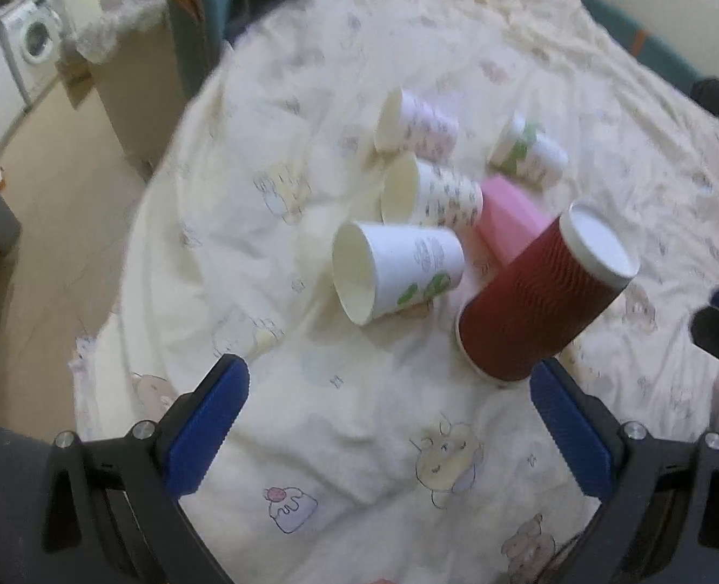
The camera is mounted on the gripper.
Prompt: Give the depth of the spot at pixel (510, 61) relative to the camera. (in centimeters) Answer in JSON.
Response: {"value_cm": 48.5}

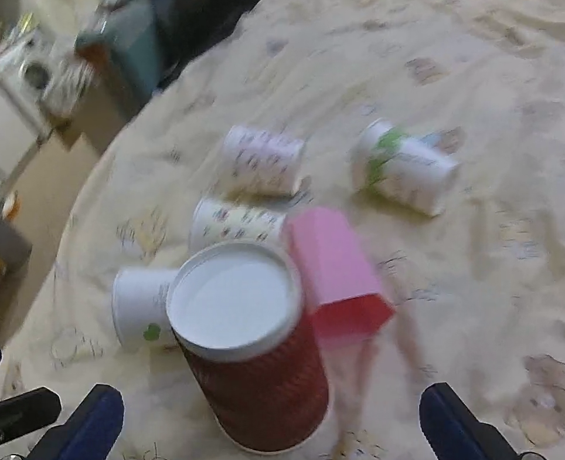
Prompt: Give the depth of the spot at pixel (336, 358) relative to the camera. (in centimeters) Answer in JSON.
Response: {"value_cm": 24.8}

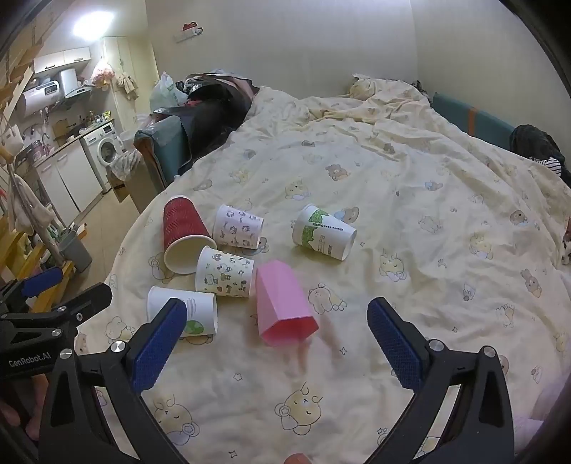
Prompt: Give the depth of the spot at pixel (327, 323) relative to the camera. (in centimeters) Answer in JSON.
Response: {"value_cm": 25.5}

